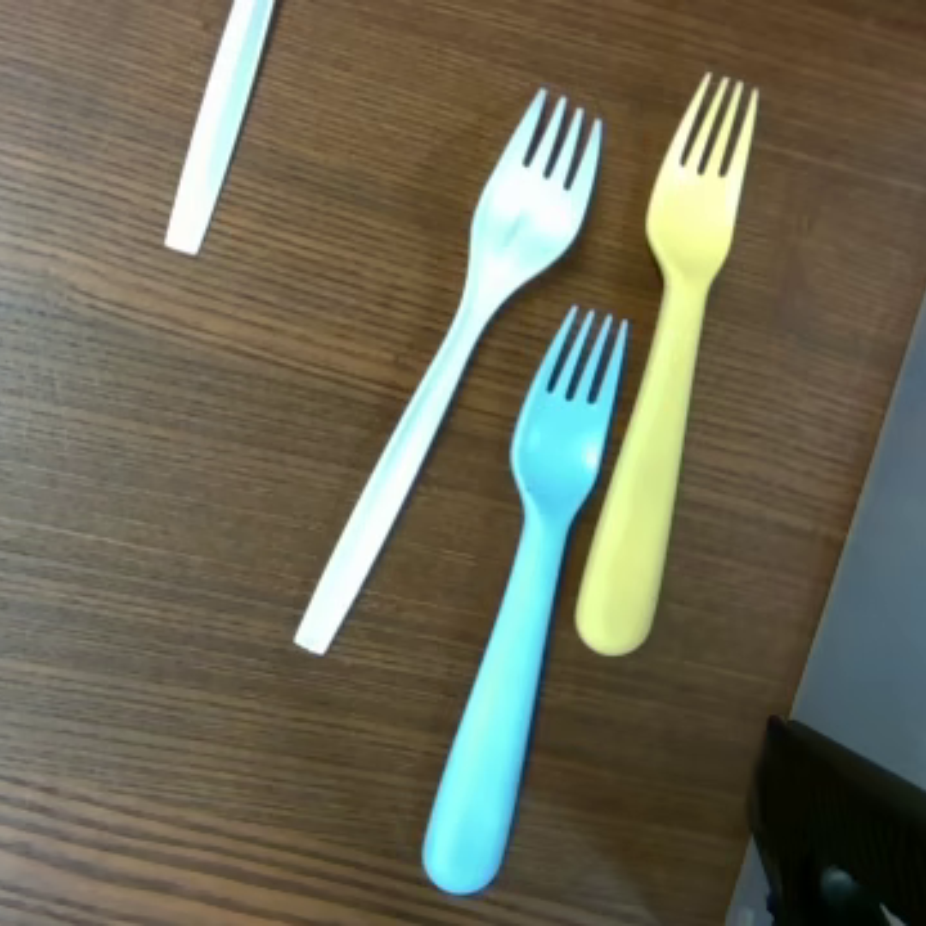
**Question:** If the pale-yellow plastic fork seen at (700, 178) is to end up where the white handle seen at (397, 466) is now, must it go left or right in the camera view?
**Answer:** Left

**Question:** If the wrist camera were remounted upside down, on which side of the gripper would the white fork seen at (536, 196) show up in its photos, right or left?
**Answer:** Left

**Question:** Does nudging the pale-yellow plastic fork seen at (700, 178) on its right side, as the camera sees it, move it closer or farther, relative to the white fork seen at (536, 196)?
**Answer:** Closer

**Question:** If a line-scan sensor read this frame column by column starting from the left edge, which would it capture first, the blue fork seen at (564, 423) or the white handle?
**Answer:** The white handle

